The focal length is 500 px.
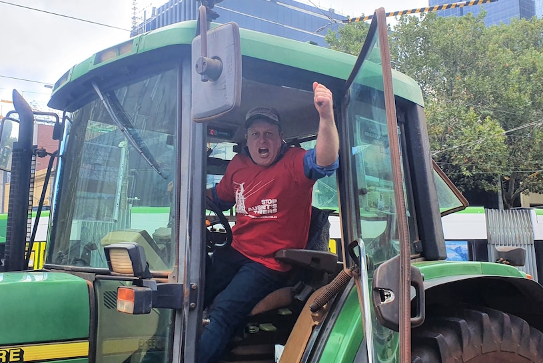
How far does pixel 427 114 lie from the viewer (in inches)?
607

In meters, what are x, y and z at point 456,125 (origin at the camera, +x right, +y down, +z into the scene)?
(5.72, -1.74, 15.52)

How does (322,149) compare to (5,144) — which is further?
(5,144)

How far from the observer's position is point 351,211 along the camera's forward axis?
224 cm

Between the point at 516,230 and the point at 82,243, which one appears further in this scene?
the point at 516,230

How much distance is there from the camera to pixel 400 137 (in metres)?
2.53

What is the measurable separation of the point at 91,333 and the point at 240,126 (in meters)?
1.65

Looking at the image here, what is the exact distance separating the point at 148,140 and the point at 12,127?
1.04 m

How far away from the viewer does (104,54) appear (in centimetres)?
214

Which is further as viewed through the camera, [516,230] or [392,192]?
[516,230]

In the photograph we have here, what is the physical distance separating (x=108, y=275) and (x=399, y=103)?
1.58 meters

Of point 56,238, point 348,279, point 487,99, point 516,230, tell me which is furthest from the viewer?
point 487,99

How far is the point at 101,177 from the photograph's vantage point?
233 cm

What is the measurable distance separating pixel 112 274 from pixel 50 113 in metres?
1.09

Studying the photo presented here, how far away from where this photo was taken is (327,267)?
242cm

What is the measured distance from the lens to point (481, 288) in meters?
2.65

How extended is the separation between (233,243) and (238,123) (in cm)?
90

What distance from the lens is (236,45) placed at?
1570mm

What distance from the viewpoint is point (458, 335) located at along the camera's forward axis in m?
2.15

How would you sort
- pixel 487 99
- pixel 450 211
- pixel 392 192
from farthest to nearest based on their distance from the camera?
pixel 487 99, pixel 450 211, pixel 392 192

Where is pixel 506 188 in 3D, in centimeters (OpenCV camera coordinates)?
(843, 25, 1802)

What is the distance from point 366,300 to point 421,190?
90 cm

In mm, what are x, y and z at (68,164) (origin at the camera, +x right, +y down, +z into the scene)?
(-1028, -86, 2548)
